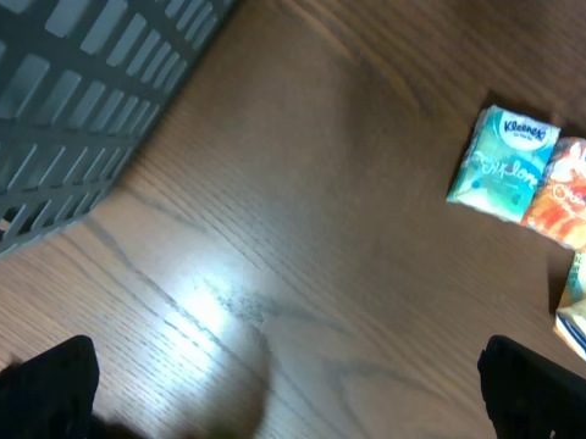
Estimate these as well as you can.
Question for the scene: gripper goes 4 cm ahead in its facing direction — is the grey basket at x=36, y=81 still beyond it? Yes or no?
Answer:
yes
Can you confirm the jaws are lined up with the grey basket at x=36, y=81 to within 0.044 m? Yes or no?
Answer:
no
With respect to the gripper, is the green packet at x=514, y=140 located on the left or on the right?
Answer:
right
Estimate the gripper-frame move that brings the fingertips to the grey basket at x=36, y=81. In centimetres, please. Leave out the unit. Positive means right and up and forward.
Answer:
[-9.6, 5.4, 9.0]
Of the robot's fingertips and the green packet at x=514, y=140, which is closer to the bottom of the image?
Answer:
the robot's fingertips
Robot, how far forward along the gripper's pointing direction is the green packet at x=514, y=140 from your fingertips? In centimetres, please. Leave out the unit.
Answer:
20.8
